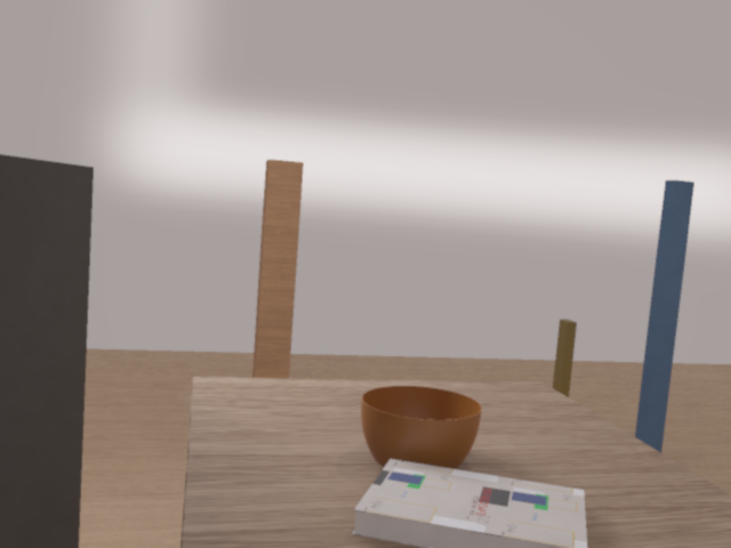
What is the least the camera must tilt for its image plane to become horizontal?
84°
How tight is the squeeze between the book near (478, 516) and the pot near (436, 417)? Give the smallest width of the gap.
0.013 metres
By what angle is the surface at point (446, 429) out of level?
87°
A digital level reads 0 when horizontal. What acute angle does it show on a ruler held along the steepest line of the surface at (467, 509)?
0°
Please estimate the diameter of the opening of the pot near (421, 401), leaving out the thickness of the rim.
0.169 metres
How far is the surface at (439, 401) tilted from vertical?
4°
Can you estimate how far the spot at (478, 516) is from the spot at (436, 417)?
0.320 metres
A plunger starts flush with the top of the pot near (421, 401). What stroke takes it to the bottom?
0.079 metres
